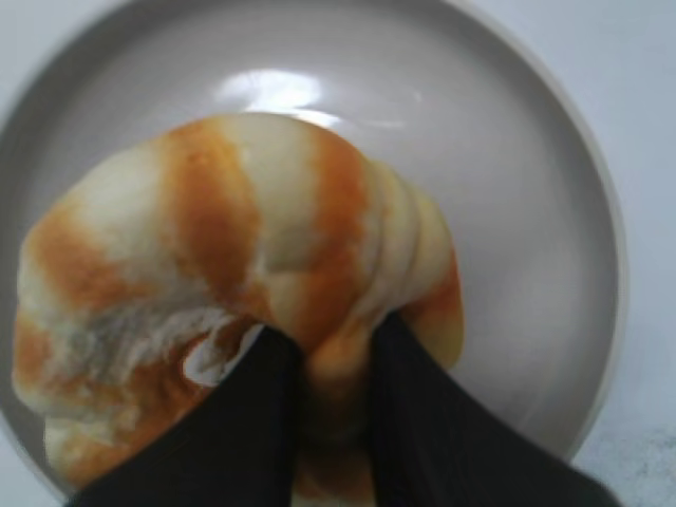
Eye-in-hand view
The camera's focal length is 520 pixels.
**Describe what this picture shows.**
A dark gripper is holding a soft-looking cream and orange striped item over a round grey plate on a pale surface.

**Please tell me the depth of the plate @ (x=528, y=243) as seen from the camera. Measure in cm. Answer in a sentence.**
The depth is 17.2 centimeters.

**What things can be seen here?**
A plate, a cream and orange striped item, and dark gripper fingers

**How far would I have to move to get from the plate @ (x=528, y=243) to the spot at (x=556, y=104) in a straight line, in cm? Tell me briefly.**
approx 4.5 centimeters

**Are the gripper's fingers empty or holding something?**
They are pinching part of the striped item between them.

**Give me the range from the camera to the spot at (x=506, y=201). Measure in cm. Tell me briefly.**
Approximately 17.2 centimeters.

